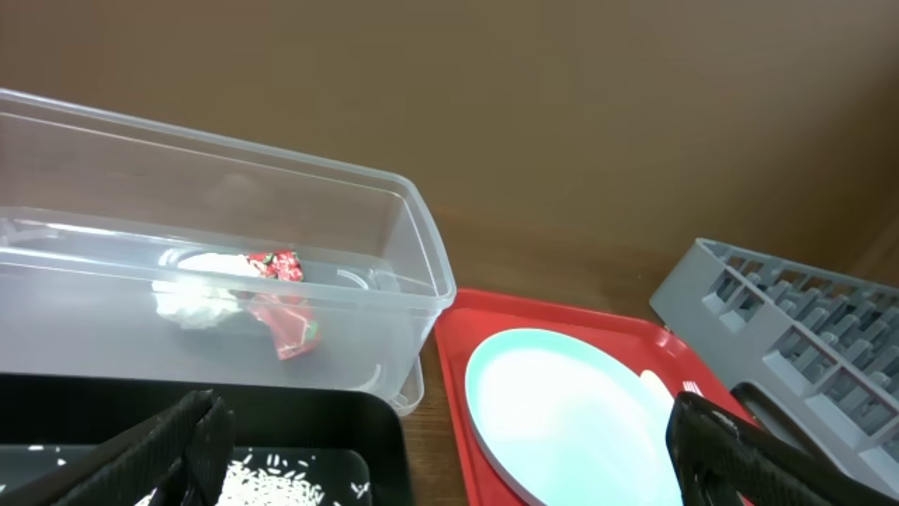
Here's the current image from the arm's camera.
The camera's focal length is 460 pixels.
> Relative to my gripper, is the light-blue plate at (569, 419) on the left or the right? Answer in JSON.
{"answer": "right"}
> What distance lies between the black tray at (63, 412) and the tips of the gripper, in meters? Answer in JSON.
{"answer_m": 0.229}
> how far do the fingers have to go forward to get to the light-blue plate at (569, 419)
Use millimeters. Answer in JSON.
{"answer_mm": 193}
